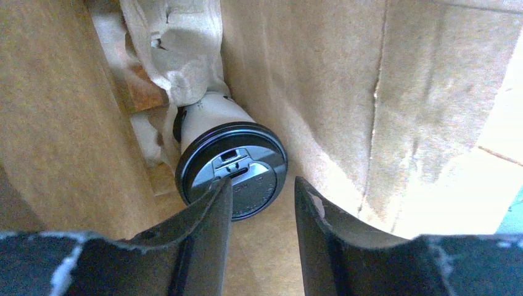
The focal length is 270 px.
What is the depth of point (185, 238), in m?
0.068
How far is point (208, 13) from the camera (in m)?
0.226
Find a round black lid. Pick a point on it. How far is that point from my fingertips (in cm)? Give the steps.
Where the fingertips would meet: pixel (262, 182), depth ~ 14.9 cm
Round black lid: pixel (237, 152), depth ~ 19.2 cm
Forward = object depth - fingertip depth = 19.2 - 14.9 = 4.3 cm
Right of the fingertips ~ -1.9 cm
Down from the fingertips ~ -1.6 cm
Straight-line distance = sqrt(forward**2 + right**2 + down**2) = sqrt(4.3**2 + (-1.9)**2 + (-1.6)**2) = 5.0 cm
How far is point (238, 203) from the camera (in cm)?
21.2
